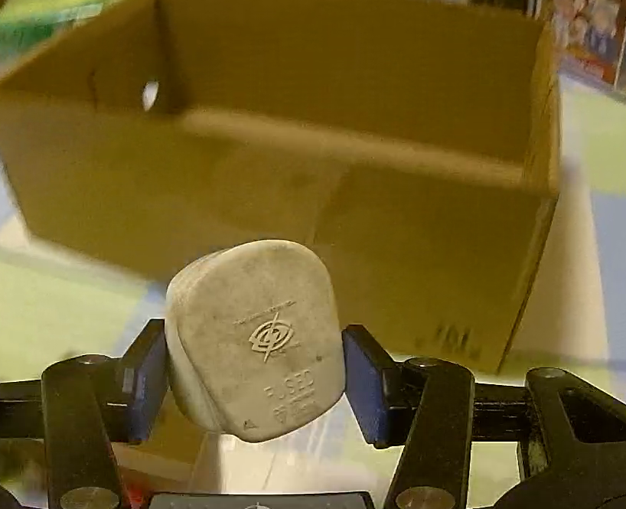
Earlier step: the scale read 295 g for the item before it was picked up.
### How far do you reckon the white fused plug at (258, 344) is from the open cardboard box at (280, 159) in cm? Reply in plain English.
The actual distance between the white fused plug at (258, 344) and the open cardboard box at (280, 159) is close to 13.8 cm.

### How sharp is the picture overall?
The picture is somewhat soft and grainy, with blurry areas in the background.

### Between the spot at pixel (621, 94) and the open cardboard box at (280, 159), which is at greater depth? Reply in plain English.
Ranking the spot at pixel (621, 94) and the open cardboard box at (280, 159) by depth, the farther comes out as the spot at pixel (621, 94).

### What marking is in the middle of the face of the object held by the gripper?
A raised oval logo with a slanted line through it

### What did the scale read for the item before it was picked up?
The scale read 295 g.

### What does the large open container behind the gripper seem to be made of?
Brown cardboard

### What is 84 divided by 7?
84 divided by 7 is 12.

